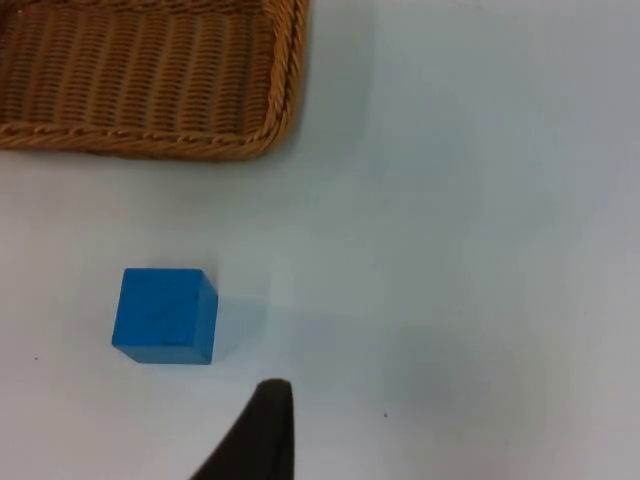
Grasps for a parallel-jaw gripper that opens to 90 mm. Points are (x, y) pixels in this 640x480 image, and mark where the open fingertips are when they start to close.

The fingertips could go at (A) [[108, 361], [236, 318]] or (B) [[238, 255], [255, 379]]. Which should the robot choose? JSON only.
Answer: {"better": "A", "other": "misses"}

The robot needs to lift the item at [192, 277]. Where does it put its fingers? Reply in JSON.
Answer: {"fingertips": [[159, 262], [173, 385]]}

